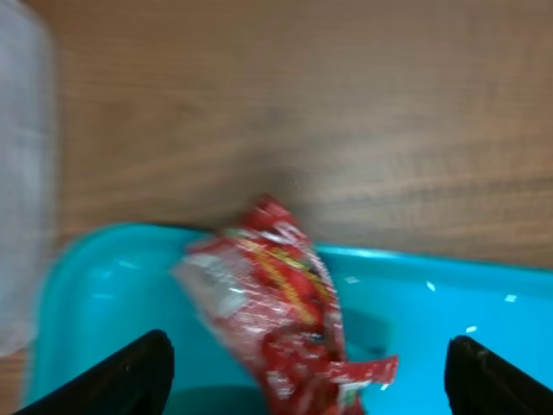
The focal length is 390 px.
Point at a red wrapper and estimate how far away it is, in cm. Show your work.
Location: (257, 284)
Edges: (240, 359), (334, 291)
Size in pixels = sqrt((334 - 240)**2 + (359 - 291)**2) = 116 px
Actual size ~ 5.6 cm
Depth = focal length * actual size / size in pixels = 390 * 5.6 / 116 = 18.8 cm
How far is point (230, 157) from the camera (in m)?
0.214
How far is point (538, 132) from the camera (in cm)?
22.0
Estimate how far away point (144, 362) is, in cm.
8.0
